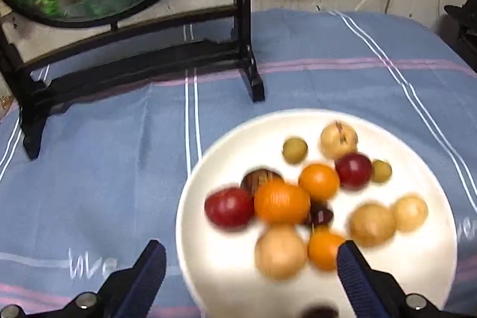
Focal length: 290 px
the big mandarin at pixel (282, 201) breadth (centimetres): 4.3
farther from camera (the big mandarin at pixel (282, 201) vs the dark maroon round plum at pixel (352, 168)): dark maroon round plum
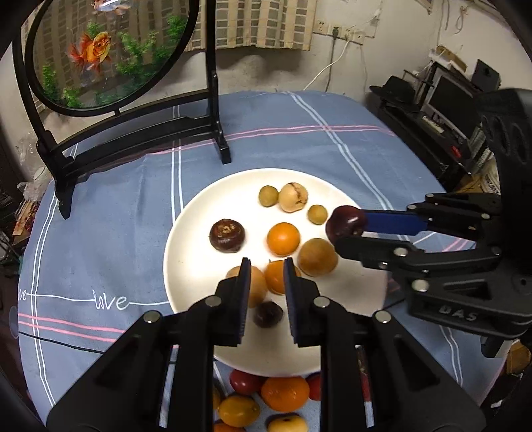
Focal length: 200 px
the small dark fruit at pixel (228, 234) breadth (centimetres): 4.0
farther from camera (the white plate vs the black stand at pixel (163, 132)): black stand
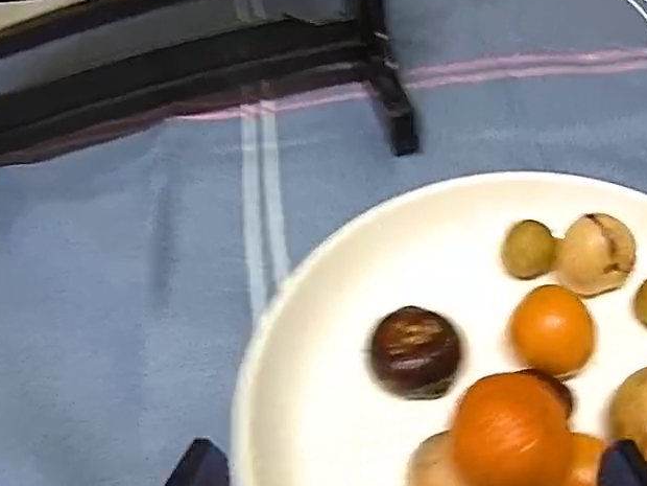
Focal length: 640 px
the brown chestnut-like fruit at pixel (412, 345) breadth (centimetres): 3.8
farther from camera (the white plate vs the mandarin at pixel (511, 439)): white plate
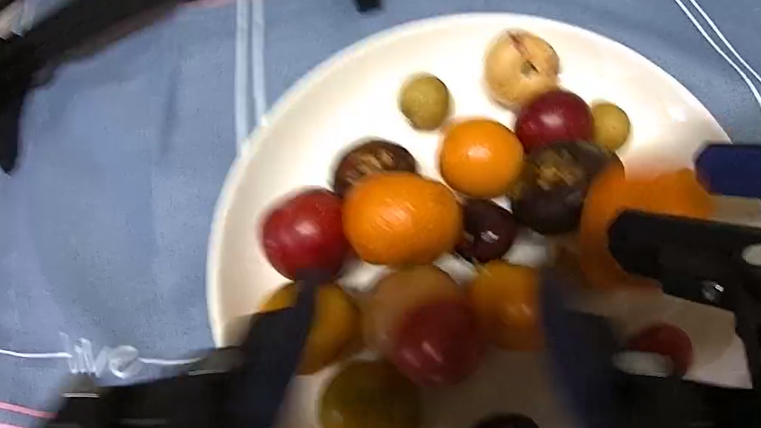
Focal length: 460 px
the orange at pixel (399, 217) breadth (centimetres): 4.4
